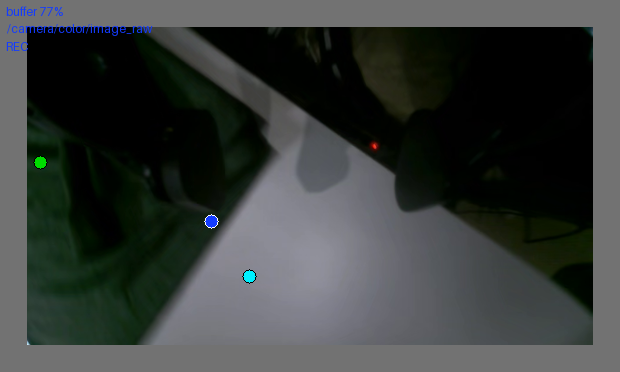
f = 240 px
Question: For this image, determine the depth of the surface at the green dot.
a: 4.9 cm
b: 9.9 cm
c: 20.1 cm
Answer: c

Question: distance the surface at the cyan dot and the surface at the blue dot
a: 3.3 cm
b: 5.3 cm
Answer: b

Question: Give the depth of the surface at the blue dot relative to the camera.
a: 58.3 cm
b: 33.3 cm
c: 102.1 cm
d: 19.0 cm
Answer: d

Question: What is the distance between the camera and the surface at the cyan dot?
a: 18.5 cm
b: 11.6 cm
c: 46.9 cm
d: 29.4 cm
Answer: a

